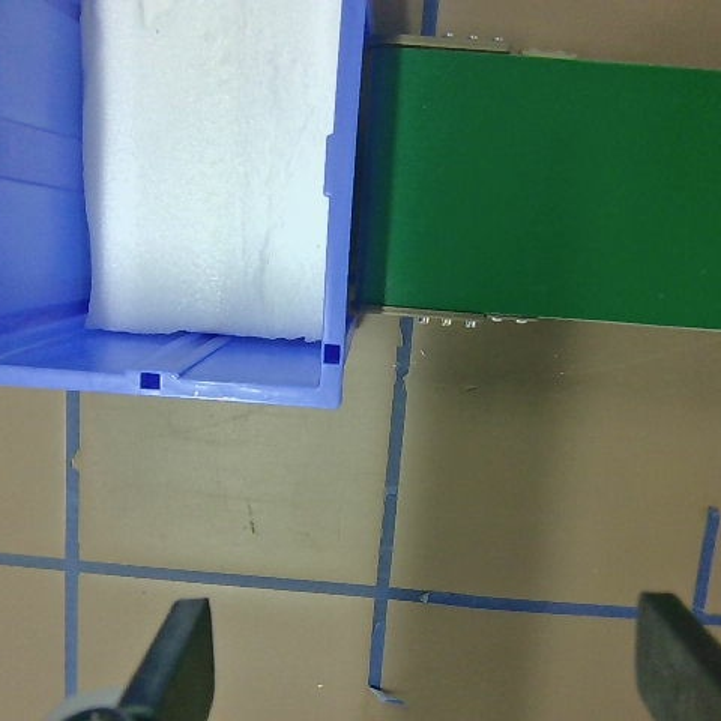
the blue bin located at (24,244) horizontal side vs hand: left
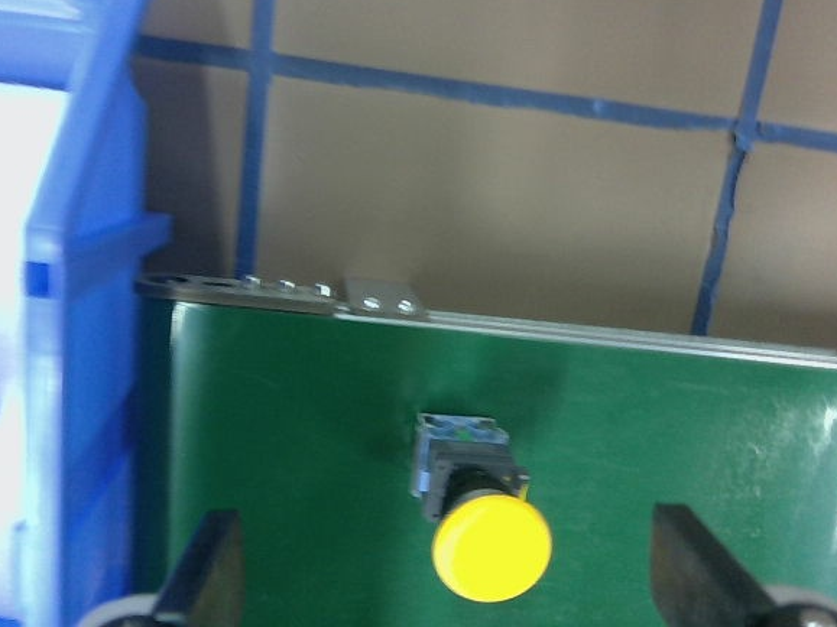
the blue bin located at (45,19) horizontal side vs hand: left
